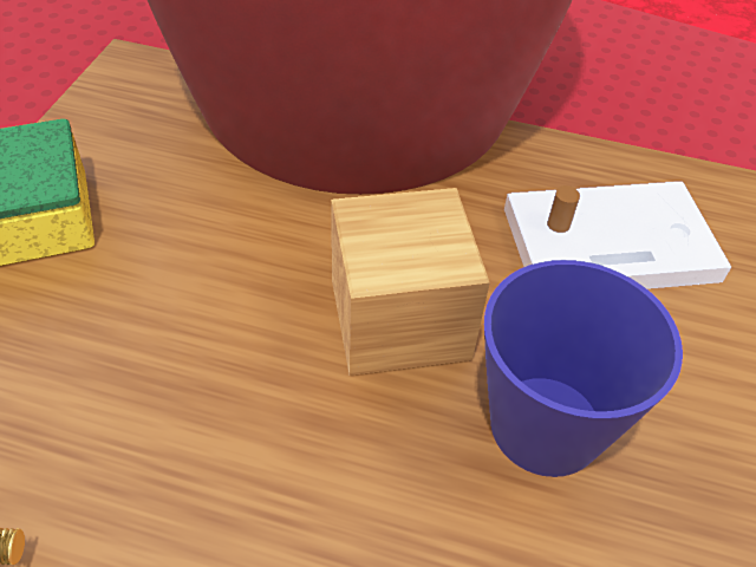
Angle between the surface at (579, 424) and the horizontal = 80 degrees
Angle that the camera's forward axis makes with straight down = 41 degrees
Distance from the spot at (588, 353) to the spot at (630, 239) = 9 cm
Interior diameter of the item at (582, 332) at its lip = 6 cm
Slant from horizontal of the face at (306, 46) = 81 degrees
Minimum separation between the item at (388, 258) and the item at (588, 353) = 1 cm
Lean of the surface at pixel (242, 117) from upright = 14 degrees
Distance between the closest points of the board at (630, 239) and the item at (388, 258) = 4 cm
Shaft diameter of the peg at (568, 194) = 1 cm
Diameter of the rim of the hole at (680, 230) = 1 cm
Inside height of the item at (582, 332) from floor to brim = 6 cm
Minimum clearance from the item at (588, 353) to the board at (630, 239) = 4 cm
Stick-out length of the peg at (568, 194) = 2 cm
